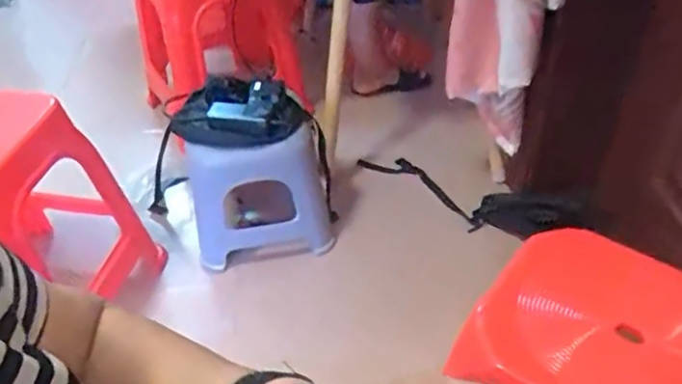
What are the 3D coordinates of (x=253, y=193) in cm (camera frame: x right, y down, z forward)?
(-19.9, 0.3, 138.9)

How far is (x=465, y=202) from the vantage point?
1.67 meters

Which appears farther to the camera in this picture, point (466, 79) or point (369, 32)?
point (369, 32)

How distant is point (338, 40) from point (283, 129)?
0.30m

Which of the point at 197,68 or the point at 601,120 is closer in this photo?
the point at 601,120

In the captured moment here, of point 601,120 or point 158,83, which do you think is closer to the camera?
point 601,120

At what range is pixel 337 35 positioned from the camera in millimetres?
1347

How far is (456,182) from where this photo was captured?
5.520 feet

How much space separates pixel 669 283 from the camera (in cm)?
72.8

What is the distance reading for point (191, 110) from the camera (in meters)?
1.27

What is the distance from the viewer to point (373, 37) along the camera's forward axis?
69.16 inches

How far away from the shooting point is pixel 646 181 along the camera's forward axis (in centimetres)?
129.1

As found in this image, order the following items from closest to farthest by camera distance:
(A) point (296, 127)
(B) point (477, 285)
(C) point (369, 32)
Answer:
(A) point (296, 127) → (B) point (477, 285) → (C) point (369, 32)

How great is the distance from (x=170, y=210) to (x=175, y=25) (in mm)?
467

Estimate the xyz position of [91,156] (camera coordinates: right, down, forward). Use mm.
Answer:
(-462, -65, 1123)

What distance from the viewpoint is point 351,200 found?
1.51 m

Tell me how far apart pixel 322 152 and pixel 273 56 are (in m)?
0.42

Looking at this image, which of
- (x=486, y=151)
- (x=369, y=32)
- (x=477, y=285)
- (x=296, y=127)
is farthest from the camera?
(x=369, y=32)

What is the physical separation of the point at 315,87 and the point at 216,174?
944 millimetres

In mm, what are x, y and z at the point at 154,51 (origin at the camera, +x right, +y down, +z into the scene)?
(-496, -373, 1619)

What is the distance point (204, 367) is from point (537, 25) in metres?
0.97

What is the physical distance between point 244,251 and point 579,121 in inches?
30.56

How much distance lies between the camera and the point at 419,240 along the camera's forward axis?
1509mm
